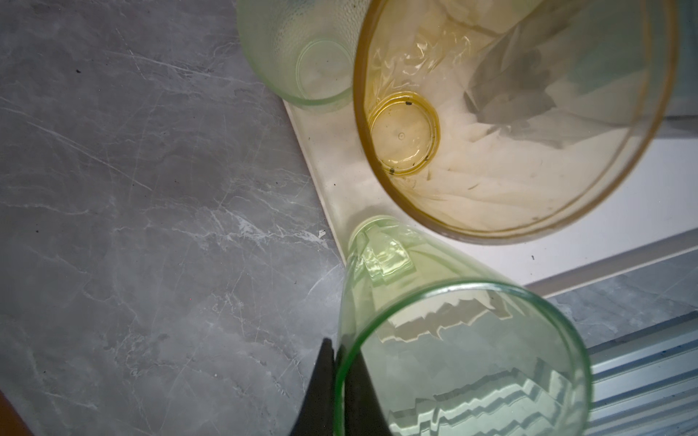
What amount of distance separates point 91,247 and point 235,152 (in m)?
0.170

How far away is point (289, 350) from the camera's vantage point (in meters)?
0.246

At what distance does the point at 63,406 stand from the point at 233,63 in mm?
391

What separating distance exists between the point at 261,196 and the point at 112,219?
0.144 metres

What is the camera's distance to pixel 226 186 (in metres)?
0.219

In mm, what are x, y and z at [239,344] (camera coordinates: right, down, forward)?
(-101, 124, 247)

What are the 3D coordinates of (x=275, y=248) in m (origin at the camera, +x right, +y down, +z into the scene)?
(-0.060, 0.030, 0.227)

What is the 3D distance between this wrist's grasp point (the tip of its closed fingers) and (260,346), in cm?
18.7

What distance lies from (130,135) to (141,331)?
0.594ft

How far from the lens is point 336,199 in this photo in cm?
21.2

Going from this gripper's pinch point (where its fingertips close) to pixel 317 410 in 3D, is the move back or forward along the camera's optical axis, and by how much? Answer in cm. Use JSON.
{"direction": "back", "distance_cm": 3.2}

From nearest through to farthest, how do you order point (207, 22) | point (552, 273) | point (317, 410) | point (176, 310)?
point (317, 410) → point (207, 22) → point (552, 273) → point (176, 310)

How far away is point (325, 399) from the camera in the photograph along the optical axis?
6.5cm

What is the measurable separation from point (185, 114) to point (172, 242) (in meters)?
0.110

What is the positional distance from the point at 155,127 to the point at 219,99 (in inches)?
2.45

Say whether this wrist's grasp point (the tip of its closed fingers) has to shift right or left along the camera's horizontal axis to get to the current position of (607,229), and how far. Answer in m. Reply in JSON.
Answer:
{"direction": "right", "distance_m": 0.228}

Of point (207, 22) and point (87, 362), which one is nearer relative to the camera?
point (207, 22)

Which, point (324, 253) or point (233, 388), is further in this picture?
point (233, 388)

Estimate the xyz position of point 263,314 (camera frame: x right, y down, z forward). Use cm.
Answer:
(-7.5, 9.2, 24.0)

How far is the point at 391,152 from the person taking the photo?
20.2 cm

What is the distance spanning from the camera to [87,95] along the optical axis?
0.688 feet

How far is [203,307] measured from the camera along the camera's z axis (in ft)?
0.791

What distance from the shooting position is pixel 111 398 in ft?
0.872

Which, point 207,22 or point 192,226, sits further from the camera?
point 192,226

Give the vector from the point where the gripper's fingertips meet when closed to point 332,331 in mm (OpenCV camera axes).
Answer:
(-7, 57, 146)

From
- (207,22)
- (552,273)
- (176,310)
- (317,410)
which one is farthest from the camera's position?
(176,310)

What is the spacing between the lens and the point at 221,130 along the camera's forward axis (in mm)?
210
